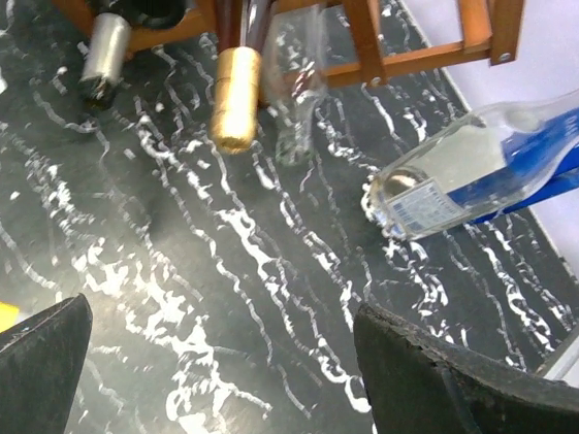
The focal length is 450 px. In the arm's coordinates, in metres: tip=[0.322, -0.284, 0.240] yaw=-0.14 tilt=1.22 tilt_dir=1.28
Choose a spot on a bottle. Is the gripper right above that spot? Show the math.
Bottle: pixel (244, 36)
Spot straight below the gripper: (109, 356)
Offset right in the picture: about 0.047 m
Offset up in the picture: about 0.197 m
Picture right, in the arm's axes = (cos(yaw), sin(yaw)) = (cos(-0.14), sin(-0.14)) = (0.990, -0.140)
Picture up, in the arm's axes = (-sin(yaw), cos(yaw)) = (0.140, 0.990)
Move = offset right * picture right + offset up * picture up = 0.047 * (0.990, -0.140) + 0.197 * (0.140, 0.990) = (0.074, 0.188) m
Goal = tip + move = (0.322, -0.284) + (0.074, 0.188) = (0.396, -0.096) m
Distance to move = sqrt(0.074^2 + 0.188^2) = 0.202 m
Lined up (within 0.02 m)? 0.202 >= 0.02, so no
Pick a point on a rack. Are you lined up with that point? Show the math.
Rack: pixel (483, 25)
Spot straight below the gripper: (109, 356)
Offset right in the picture: about 0.255 m
Offset up in the picture: about 0.266 m
Picture right, in the arm's axes = (cos(yaw), sin(yaw)) = (cos(-0.14), sin(-0.14)) = (0.990, -0.140)
Picture up, in the arm's axes = (-sin(yaw), cos(yaw)) = (0.140, 0.990)
Move = offset right * picture right + offset up * picture up = 0.255 * (0.990, -0.140) + 0.266 * (0.140, 0.990) = (0.290, 0.228) m
Goal = tip + move = (0.322, -0.284) + (0.290, 0.228) = (0.612, -0.056) m
Distance to move = sqrt(0.290^2 + 0.228^2) = 0.369 m
Lined up (within 0.02 m)? 0.369 >= 0.02, so no
